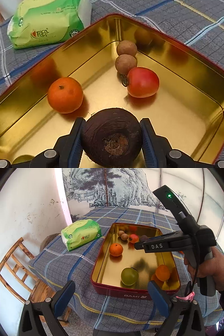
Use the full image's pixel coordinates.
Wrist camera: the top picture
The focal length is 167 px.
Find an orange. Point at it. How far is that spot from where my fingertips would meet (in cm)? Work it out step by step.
Where the fingertips would meet: at (113, 124), depth ≈ 12.9 cm
Orange: at (65, 95), depth ≈ 15.8 cm
Forward = object depth − fingertip depth = 15.8 − 12.9 = 2.9 cm
Right of the fingertips ≈ -4.6 cm
Down from the fingertips ≈ -2.0 cm
Total distance = √(forward² + right² + down²) = √(2.9² + (-4.6)² + (-2.0)²) = 5.8 cm
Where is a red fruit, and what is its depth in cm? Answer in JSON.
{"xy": [143, 82], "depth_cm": 16.0}
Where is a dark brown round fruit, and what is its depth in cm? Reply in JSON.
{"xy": [112, 139], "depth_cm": 9.9}
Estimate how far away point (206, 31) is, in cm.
23.0
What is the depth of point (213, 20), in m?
0.25
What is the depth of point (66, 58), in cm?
18.5
